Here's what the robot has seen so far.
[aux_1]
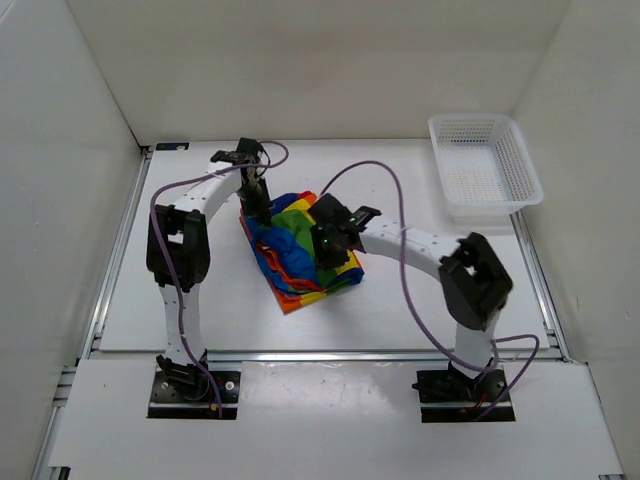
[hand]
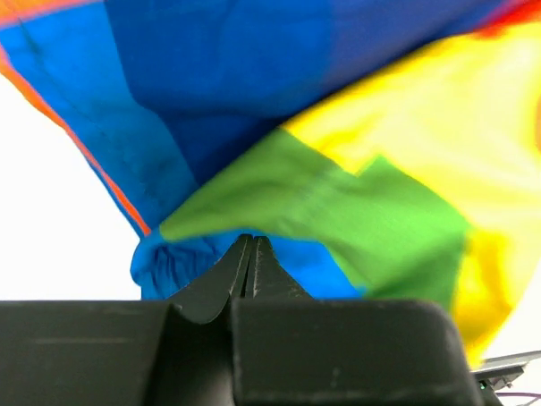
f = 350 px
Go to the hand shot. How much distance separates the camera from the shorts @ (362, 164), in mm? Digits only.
139
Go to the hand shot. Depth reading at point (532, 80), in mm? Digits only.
144
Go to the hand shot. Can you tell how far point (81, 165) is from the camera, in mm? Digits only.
168
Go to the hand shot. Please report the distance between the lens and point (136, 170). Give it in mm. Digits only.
157
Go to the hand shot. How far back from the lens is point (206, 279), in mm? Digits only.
95
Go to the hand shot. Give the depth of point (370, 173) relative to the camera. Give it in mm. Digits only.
140
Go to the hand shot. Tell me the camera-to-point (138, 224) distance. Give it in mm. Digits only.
174
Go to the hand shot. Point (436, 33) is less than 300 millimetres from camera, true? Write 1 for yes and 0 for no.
1
